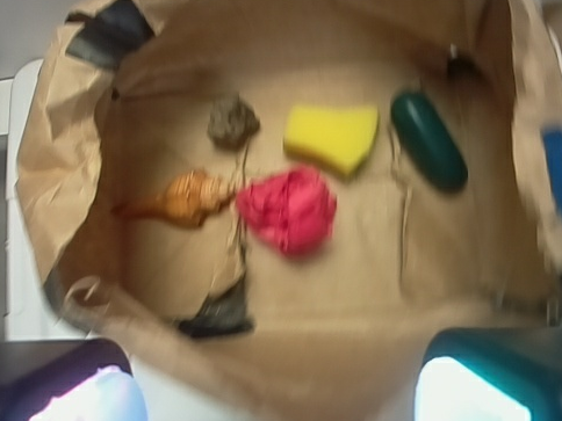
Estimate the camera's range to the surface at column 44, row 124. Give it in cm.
15.9
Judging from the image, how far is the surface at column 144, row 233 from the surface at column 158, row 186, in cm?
3.4
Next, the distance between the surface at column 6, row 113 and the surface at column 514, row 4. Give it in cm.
35.3
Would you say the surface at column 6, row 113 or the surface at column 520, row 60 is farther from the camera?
surface at column 6, row 113
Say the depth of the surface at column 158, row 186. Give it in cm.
26.1
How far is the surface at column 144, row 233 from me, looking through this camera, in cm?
25.7
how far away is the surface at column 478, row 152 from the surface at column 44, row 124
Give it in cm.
25.3
